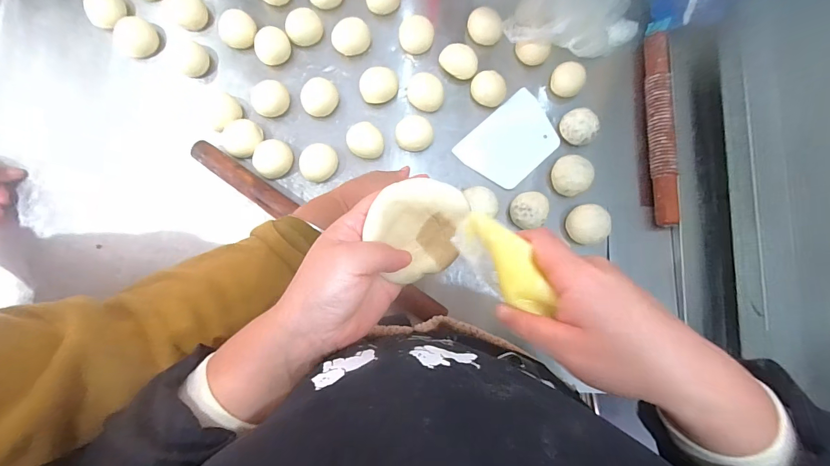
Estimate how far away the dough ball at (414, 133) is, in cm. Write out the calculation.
Endpoints: (394, 133), (434, 133)
Physical size ≈ 5.7 cm
Size in pixels = 434 - 394 = 40 px
Focal length ≈ 380 px
Depth = focal length × physical size / size in pixels = 380 × 5.7 / 40 = 54.1 cm
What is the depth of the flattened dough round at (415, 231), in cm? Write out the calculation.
Endpoints: (367, 212), (469, 212)
Physical size ≈ 7.8 cm
Size in pixels = 469 - 367 = 102 px
Depth = focal length × physical size / size in pixels = 380 × 7.8 / 102 = 29.1 cm
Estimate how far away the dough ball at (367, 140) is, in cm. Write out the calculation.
Endpoints: (345, 141), (384, 141)
Physical size ≈ 5.6 cm
Size in pixels = 384 - 345 = 39 px
Depth = focal length × physical size / size in pixels = 380 × 5.6 / 39 = 54.6 cm
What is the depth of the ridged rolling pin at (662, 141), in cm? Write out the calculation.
Endpoints: (654, 33), (667, 227)
Physical size ≈ 28.7 cm
Size in pixels = √((667 - 654)² + (227 - 33)²) = 194 px
Depth = focal length × physical size / size in pixels = 380 × 28.7 / 194 = 56.2 cm
